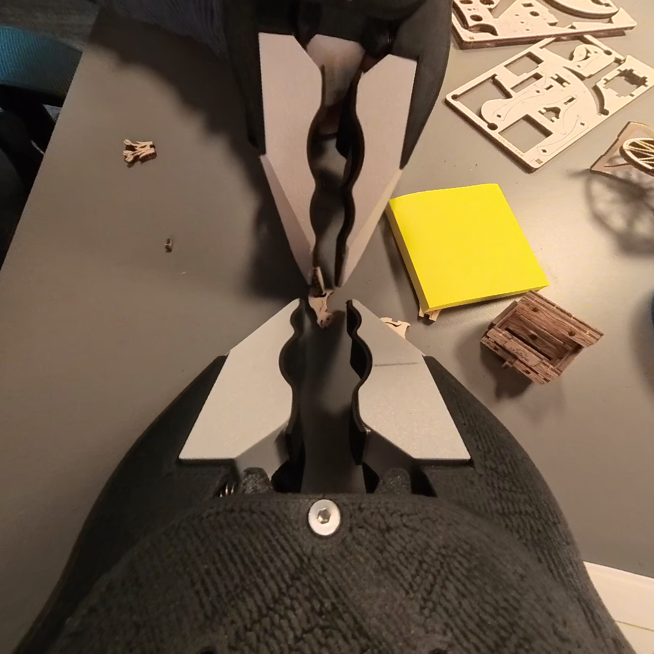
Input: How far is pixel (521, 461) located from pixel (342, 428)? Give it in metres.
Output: 0.087 metres.
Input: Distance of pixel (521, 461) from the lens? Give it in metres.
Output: 0.063 metres.
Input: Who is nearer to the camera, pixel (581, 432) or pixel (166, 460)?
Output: Pixel (166, 460).
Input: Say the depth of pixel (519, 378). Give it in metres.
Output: 0.150 metres.
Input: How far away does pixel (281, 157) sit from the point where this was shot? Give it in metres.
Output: 0.122 metres.
